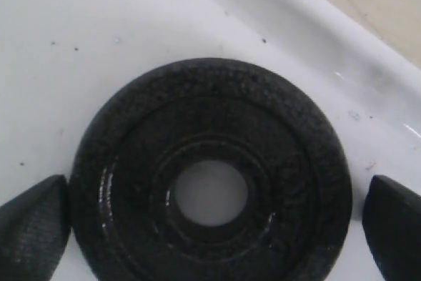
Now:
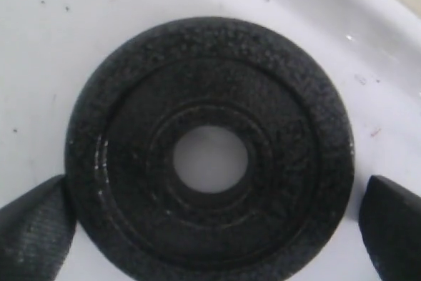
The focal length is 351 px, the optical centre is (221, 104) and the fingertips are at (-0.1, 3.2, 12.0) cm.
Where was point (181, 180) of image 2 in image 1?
[183, 214]
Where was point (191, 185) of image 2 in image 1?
[192, 219]
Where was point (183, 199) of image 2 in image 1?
[184, 232]
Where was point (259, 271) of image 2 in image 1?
out of view
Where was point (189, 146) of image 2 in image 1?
[191, 180]
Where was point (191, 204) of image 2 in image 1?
[192, 237]
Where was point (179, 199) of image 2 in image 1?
[181, 232]
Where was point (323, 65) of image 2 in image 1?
[318, 104]
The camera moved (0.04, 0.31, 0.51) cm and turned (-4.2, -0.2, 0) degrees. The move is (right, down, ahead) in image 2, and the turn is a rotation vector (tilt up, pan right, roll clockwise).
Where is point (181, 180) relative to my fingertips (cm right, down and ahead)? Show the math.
Match in image 1: (183, 214)
Lens distortion: small
With the camera's turn undone = (183, 214) rotated by (4.2, 0.2, 0) degrees = (185, 186)
Parallax in y = 186 - 180 = 6 px, too small to triangulate
Estimated depth ≈ 10.3 cm
Right of the camera = (x - centre x) × depth / focal length = (181 - 221) × 10.3 / 351 = -1.2 cm
Down from the camera = (y - centre y) × depth / focal length = (180 - 104) × 10.3 / 351 = 2.2 cm
From the fingertips = (right, down, depth) - fingertips = (-1.2, 2.2, 10.3) - (-0.1, 3.2, 12.0) = (-1.1, -1.0, -1.7) cm
Is that point where the fingertips would close? maybe
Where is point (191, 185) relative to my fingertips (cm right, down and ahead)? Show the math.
Match in image 1: (192, 219)
Lens distortion: small
With the camera's turn undone = (192, 219) rotated by (4.2, 0.2, 0) degrees = (194, 191)
Parallax in y = 191 - 185 = 6 px, too small to triangulate
Estimated depth ≈ 10.4 cm
Right of the camera = (x - centre x) × depth / focal length = (191 - 221) × 10.4 / 351 = -0.9 cm
Down from the camera = (y - centre y) × depth / focal length = (185 - 104) × 10.4 / 351 = 2.4 cm
From the fingertips = (right, down, depth) - fingertips = (-0.9, 2.4, 10.4) - (-0.1, 3.2, 12.0) = (-0.8, -0.8, -1.6) cm
Is that point where the fingertips would close? maybe
